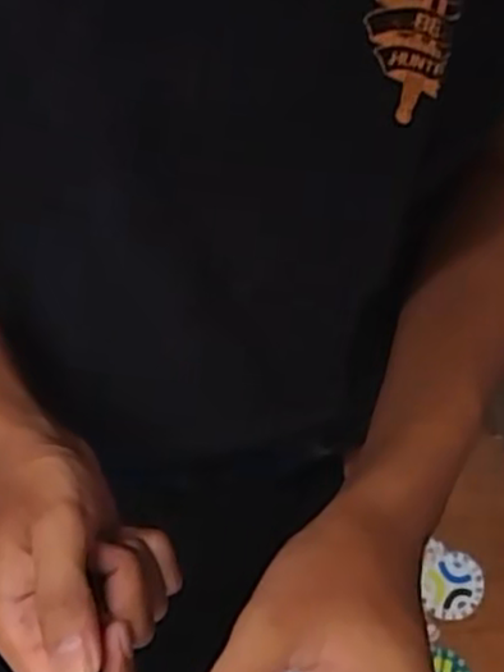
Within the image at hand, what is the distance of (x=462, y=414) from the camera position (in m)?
0.359

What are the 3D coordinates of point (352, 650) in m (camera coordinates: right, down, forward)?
(0.036, 0.114, 0.297)

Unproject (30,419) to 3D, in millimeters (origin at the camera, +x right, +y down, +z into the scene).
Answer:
(-104, 39, 391)

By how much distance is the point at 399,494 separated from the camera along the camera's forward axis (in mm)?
335

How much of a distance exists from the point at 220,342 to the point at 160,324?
1.26 inches

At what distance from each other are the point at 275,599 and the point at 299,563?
0.056ft

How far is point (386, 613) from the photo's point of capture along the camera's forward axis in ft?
0.994

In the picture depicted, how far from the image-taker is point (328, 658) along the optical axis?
0.982ft

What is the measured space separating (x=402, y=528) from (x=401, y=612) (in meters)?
0.035

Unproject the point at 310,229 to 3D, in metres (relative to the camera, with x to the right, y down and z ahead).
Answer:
(0.027, -0.049, 0.388)

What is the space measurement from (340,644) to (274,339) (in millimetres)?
172

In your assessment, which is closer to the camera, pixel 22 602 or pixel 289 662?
pixel 289 662

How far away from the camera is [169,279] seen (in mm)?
405

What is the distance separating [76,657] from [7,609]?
1.73 inches

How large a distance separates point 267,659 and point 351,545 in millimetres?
54

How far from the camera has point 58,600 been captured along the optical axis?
0.315 meters

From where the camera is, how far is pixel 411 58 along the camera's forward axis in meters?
0.284

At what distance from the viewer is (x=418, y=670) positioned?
0.960ft

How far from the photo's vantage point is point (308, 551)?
1.051ft
